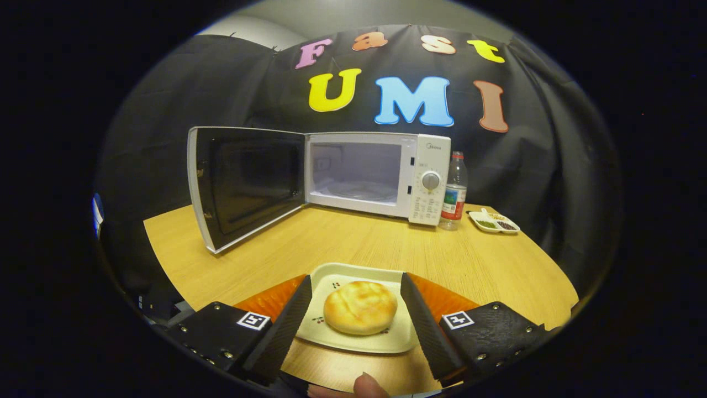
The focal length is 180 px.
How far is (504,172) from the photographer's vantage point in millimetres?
562

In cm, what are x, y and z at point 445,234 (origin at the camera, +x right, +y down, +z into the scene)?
(20.1, 7.5, 37.9)

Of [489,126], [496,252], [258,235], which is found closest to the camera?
[496,252]

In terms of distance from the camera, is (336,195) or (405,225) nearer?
(405,225)

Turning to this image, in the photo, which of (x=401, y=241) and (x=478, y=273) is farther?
(x=401, y=241)

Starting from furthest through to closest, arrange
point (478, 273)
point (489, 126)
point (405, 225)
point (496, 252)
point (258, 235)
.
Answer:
point (489, 126), point (405, 225), point (258, 235), point (496, 252), point (478, 273)

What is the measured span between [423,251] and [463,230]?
6.38 inches

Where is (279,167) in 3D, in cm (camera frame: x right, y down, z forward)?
(-19.2, -10.9, 40.2)

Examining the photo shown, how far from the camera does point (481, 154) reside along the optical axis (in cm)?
58.8

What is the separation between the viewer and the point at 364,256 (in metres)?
0.308

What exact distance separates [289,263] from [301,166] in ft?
1.050

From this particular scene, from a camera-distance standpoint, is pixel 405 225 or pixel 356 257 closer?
pixel 356 257

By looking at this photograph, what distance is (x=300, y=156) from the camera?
470mm

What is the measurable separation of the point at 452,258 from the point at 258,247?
1.241 feet

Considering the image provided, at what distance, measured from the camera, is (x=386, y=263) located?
28.5 centimetres

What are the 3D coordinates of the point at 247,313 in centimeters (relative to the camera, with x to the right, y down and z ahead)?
(-5.8, 6.5, 6.5)

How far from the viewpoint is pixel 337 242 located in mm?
357

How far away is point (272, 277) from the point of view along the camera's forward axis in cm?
23.8

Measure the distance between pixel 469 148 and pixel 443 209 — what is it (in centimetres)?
41.5

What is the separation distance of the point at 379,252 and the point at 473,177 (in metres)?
0.582

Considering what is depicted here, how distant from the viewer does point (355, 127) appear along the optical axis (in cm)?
75.3

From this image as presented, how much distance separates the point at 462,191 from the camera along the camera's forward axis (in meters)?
0.383

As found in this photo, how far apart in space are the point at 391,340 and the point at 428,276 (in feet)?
0.449
